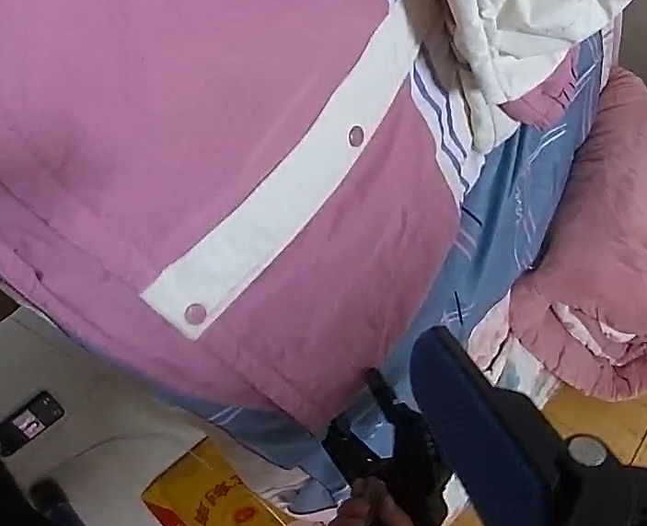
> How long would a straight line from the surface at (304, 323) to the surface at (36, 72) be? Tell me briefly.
About 297 millimeters.
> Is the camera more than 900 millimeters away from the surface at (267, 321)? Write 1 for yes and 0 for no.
0
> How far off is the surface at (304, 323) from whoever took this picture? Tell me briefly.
Around 444 millimeters.
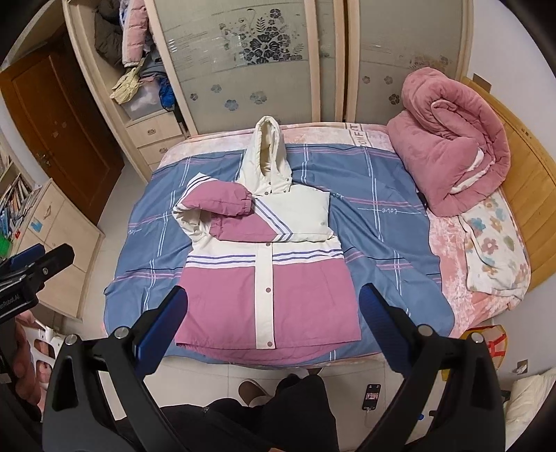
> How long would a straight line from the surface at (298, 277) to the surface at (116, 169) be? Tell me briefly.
About 2521 millimeters.
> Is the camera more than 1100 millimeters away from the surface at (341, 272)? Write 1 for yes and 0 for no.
0
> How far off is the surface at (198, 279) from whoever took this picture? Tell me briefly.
Around 651 millimeters.
